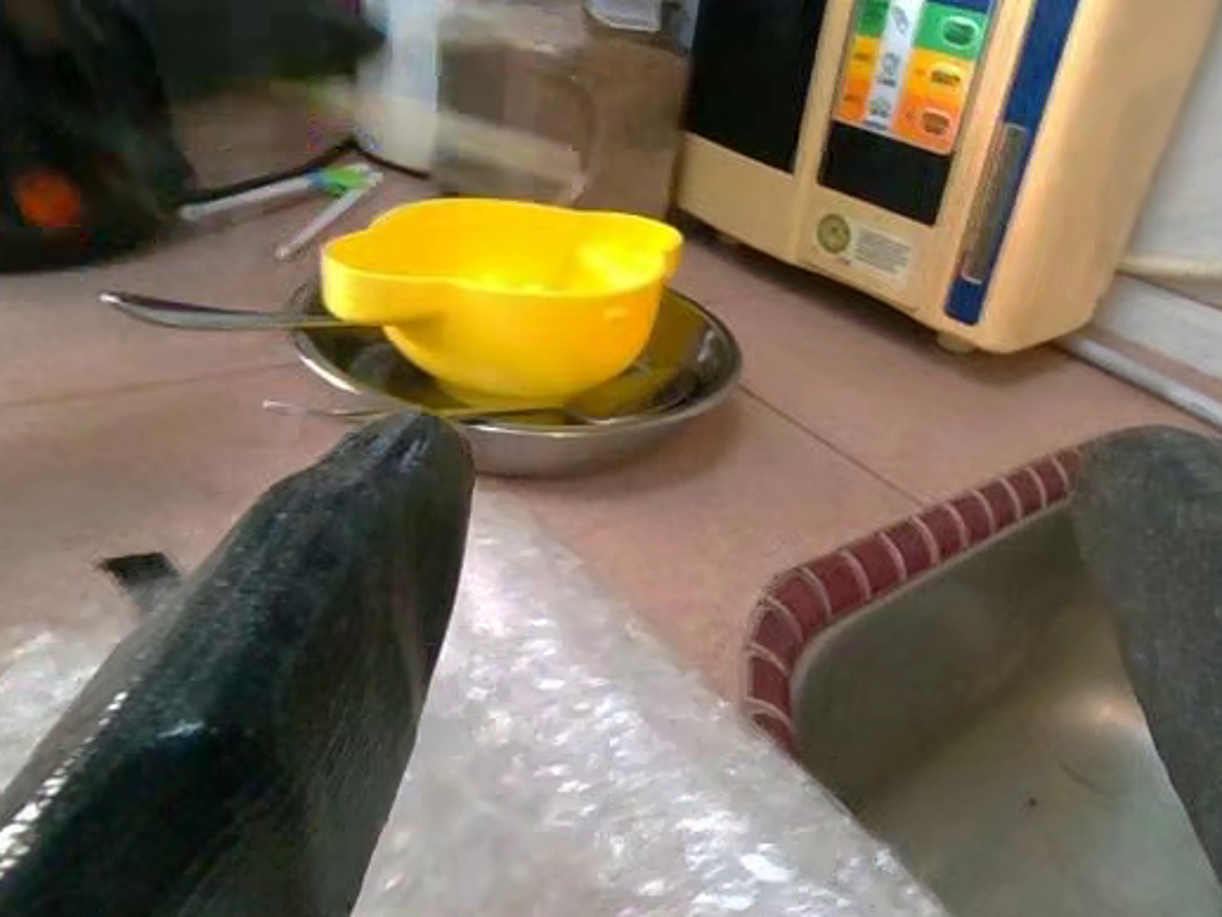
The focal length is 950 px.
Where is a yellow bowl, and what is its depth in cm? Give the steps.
Location: (521, 303)
Edge pixels: (322, 289), (654, 314)
Size in the image = √((654 - 322)² + (314 - 289)²) = 333 px
True size ≈ 10.9 cm
Depth = focal length × true size / size in the image = 950 × 10.9 / 333 = 31.1 cm
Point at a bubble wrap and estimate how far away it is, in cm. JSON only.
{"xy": [594, 828], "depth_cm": 16.1}
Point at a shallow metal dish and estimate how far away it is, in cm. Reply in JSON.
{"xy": [535, 445], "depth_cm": 30.2}
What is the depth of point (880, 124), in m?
0.438
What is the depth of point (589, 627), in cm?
19.5
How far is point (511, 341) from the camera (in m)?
0.308
